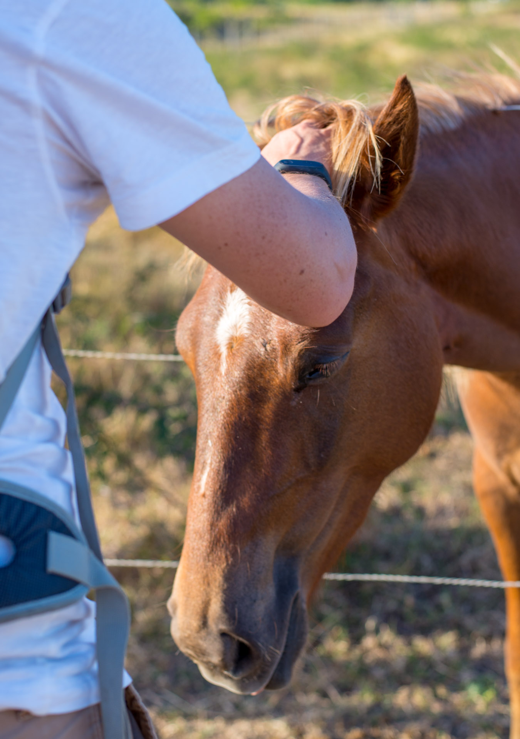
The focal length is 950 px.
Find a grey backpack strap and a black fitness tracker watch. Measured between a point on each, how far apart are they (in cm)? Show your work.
Grey backpack strap: pixel (73, 432), depth ≈ 94.5 cm
Black fitness tracker watch: pixel (304, 168), depth ≈ 100.8 cm
Gap across the image ≈ 35.9 cm
Depth gap = 100.8 − 94.5 = 6.3 cm
Straight-line distance = √(gap across the image² + depth gap²) = √(35.9² + 6.3²) = 36.4 cm
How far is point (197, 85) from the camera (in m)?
0.745
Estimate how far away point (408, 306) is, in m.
1.179
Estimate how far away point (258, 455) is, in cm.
109.7
